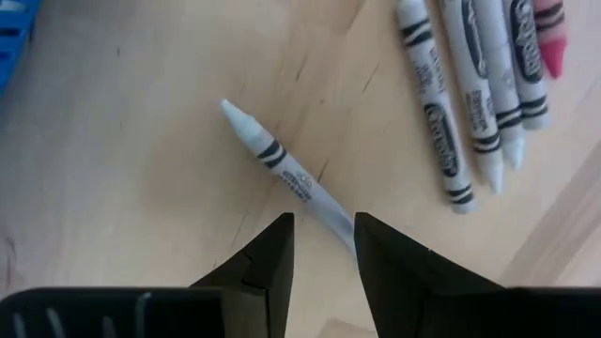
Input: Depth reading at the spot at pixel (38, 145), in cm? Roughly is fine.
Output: 10
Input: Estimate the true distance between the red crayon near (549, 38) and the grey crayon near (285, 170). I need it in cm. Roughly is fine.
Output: 10
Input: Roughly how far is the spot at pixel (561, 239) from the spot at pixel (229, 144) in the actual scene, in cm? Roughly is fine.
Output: 15
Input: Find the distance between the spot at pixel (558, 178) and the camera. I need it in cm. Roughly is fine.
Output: 12
